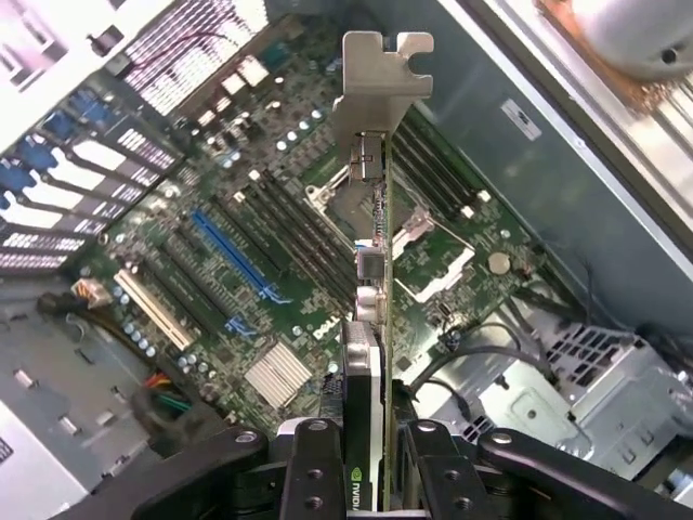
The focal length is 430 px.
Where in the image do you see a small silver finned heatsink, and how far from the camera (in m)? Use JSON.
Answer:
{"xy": [277, 378], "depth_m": 0.368}

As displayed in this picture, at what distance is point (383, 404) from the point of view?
0.434 ft

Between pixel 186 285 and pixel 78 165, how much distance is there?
0.133m

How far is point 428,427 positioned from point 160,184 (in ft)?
1.127

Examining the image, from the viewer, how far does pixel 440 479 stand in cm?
8.1

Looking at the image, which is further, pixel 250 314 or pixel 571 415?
pixel 250 314

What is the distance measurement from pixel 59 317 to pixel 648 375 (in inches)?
16.60

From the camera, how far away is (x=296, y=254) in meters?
0.373

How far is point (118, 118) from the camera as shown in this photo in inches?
10.47

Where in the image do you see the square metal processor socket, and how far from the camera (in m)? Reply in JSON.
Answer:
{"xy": [431, 247], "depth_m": 0.381}

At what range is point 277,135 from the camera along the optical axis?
377mm

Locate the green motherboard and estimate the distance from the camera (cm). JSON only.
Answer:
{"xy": [216, 324], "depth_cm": 37.4}

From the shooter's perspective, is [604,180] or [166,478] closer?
[166,478]

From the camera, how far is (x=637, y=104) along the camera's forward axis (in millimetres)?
406

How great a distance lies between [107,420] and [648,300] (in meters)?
0.385

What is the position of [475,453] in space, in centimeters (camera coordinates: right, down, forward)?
(3.1, 4.5, 10.0)

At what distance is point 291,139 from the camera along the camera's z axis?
37.1cm

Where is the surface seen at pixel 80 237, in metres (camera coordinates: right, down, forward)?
(-0.219, -0.022, 0.349)

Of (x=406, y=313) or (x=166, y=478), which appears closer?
(x=166, y=478)

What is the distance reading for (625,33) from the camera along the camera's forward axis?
1.254 feet
